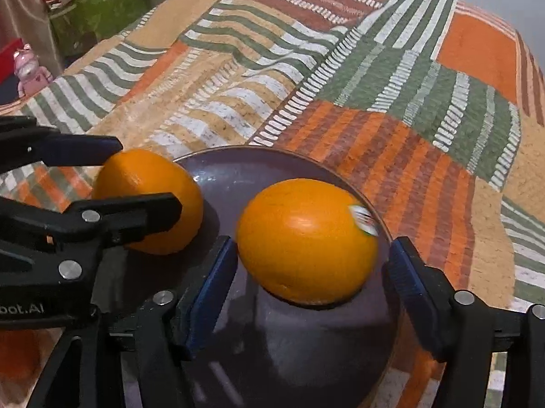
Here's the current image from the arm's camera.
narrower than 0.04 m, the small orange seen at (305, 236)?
No.
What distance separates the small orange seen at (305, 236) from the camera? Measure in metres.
0.104
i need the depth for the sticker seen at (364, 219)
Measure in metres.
0.115
